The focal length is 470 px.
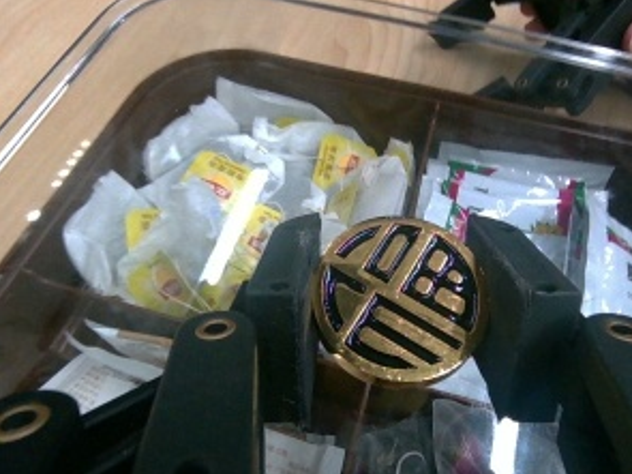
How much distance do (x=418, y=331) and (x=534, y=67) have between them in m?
0.196

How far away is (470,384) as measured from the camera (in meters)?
0.145

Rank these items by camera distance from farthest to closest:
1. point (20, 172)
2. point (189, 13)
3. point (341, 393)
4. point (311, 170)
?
point (189, 13)
point (20, 172)
point (311, 170)
point (341, 393)

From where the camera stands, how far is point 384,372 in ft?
0.285

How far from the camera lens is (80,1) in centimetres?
35.1

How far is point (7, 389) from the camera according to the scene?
17.1 cm

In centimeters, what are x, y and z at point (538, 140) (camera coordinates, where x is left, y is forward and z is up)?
(-10.0, 20.2, 4.3)

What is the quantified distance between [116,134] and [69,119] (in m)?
0.114

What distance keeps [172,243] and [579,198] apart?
0.521ft

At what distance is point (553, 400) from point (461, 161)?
162mm

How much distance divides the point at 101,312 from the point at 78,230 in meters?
0.034

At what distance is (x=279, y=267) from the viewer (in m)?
0.085

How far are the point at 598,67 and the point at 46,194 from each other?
288 mm

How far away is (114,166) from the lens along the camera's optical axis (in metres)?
0.192

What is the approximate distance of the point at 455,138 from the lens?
215mm

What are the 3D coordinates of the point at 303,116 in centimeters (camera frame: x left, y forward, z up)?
(0.6, 22.7, 5.8)

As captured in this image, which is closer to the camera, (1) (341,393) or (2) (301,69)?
(1) (341,393)

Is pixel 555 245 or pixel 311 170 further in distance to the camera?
pixel 311 170

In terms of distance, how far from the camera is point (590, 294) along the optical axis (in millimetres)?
151

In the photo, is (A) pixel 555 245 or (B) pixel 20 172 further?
(B) pixel 20 172

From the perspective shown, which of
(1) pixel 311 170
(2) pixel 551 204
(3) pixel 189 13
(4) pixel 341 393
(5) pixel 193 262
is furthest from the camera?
(3) pixel 189 13

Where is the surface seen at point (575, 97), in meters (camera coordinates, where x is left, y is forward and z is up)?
(-0.127, 0.218, 0.068)

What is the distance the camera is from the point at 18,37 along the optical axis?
0.330 metres
